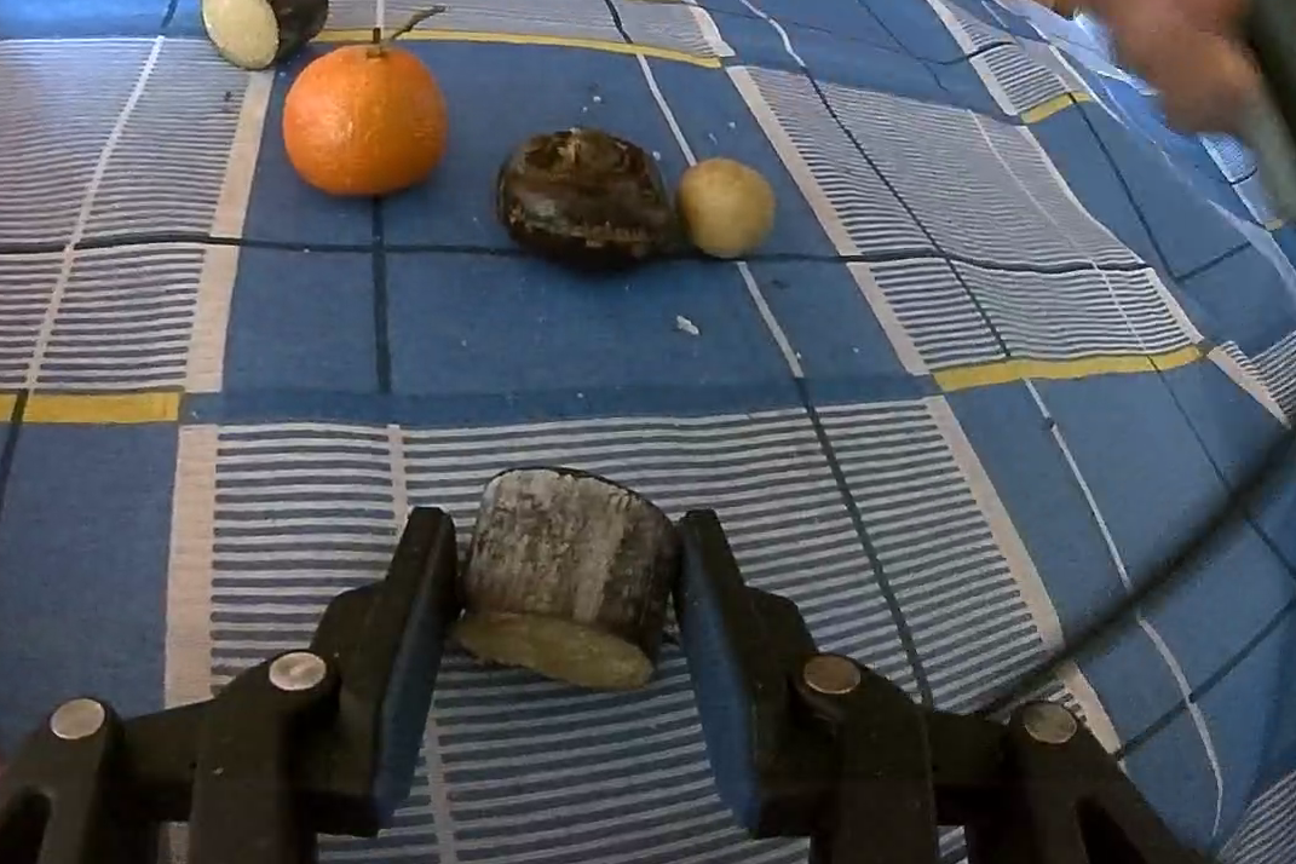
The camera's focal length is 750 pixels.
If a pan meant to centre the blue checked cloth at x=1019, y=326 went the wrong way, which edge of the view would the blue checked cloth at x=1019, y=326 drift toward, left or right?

right

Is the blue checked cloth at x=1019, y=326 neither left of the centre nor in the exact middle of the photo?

yes

